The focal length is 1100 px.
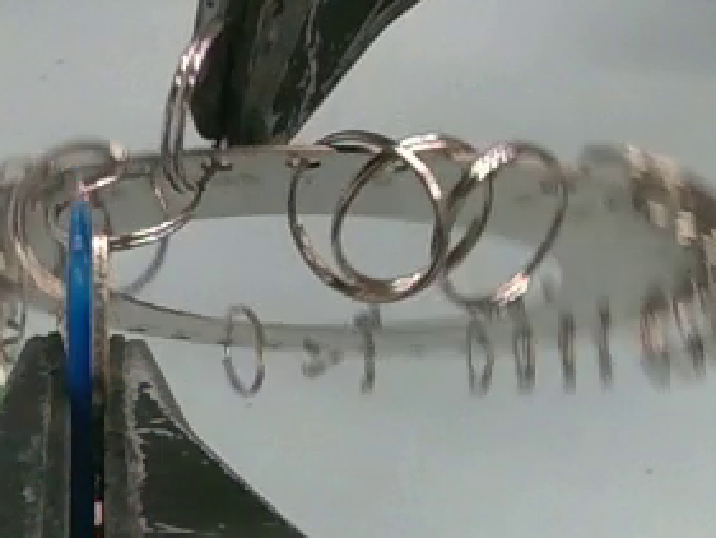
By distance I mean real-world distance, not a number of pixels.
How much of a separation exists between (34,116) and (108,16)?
0.229 feet

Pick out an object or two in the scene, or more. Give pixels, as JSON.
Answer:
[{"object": "blue-headed key", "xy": [77, 312]}, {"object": "keyring", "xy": [370, 187]}]

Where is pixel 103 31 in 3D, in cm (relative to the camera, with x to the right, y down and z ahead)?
(-13.5, -12.6, 56.6)

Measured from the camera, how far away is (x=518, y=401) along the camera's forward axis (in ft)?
1.507

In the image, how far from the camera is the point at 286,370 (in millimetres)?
473

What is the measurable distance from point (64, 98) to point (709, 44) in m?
0.302

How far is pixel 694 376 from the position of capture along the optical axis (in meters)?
0.459

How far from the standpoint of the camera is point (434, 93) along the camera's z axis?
528 mm

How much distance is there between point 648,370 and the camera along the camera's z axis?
18.17 inches

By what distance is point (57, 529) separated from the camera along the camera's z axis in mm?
83

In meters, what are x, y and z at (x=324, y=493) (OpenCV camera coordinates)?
(-0.015, 0.089, 0.449)

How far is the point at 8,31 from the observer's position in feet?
1.885

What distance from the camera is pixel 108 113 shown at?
54.2cm
